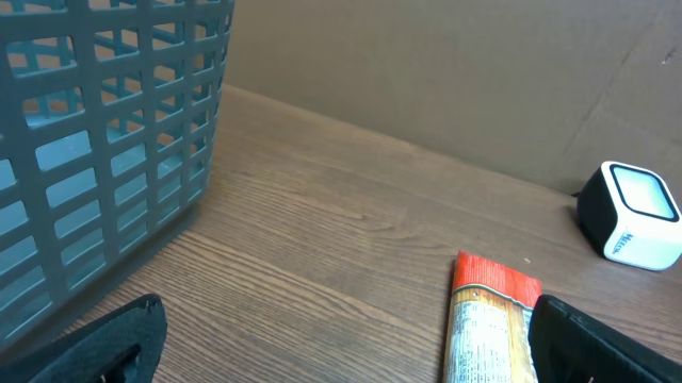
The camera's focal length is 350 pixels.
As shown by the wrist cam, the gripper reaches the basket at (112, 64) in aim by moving up.
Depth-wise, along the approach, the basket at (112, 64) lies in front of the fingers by 112 mm.
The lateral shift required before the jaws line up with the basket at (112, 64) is 115 mm to the left.
